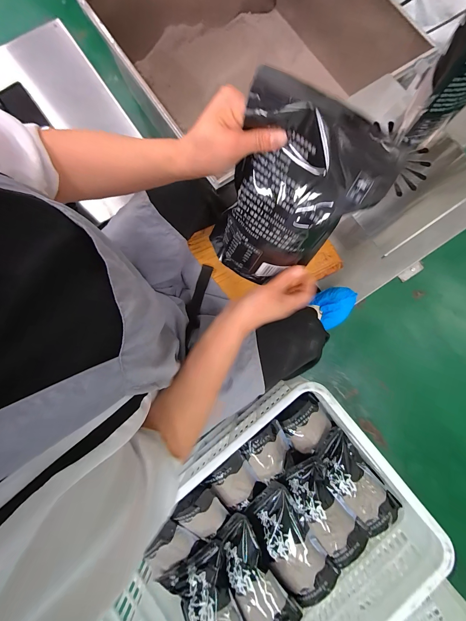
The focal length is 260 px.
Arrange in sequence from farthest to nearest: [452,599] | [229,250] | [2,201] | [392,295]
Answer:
[392,295] > [452,599] > [229,250] > [2,201]

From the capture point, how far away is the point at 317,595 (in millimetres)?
623

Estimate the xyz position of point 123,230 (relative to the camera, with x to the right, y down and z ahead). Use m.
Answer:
(-0.182, -0.137, 0.432)

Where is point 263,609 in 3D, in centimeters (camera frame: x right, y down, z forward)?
(7.3, 68.0, 62.5)

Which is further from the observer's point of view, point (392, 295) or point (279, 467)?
point (392, 295)

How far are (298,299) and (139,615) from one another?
0.752 metres

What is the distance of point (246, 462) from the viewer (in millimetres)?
659

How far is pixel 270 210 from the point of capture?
0.281 meters

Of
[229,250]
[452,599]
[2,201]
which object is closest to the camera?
[2,201]

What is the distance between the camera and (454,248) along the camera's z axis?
40.48 inches

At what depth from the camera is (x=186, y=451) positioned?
31.6cm

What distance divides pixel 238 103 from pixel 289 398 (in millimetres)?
514

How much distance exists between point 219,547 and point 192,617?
5.10 inches

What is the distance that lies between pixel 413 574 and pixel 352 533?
125 millimetres

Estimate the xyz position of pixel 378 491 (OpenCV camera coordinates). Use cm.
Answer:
(36.7, 44.7, 64.8)

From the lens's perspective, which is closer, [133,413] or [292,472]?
[133,413]

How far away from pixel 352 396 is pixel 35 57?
56.49 inches

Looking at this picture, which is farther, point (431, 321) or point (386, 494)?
point (431, 321)

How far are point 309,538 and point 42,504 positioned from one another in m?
0.732

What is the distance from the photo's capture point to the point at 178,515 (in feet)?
2.036

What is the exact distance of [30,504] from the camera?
0.138 meters

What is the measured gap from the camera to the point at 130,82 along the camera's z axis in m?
1.191

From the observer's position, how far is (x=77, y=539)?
166 mm
